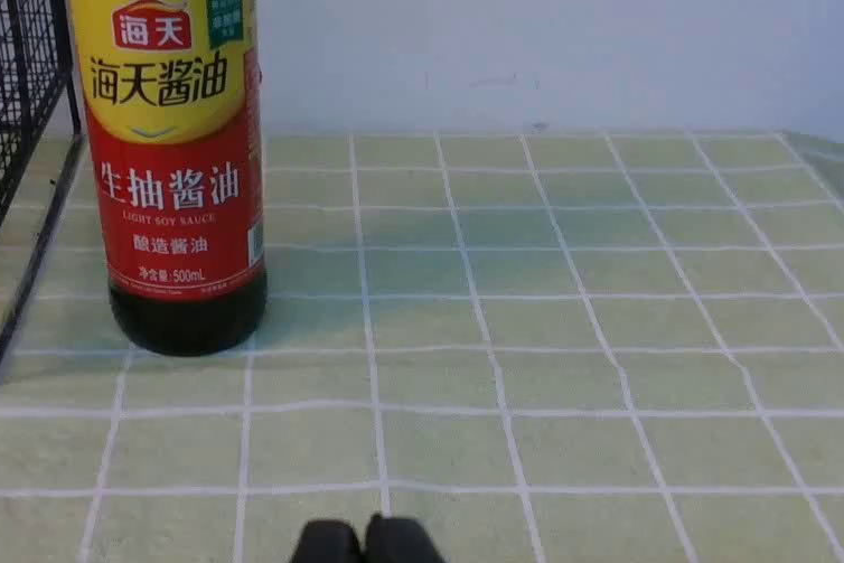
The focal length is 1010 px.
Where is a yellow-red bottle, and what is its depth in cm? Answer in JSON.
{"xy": [178, 133], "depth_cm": 33.3}
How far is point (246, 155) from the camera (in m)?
0.357
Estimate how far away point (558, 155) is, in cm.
55.9
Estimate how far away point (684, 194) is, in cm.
52.3
